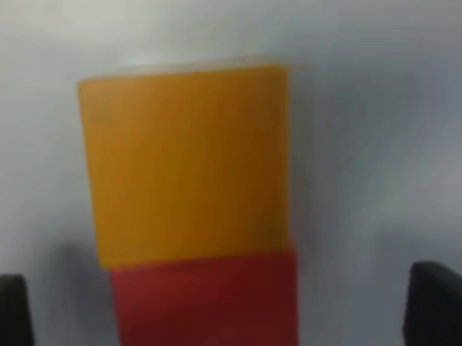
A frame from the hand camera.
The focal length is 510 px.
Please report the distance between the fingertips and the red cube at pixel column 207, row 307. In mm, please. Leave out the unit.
5
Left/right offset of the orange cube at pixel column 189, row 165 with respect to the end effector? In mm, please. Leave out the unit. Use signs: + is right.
-4
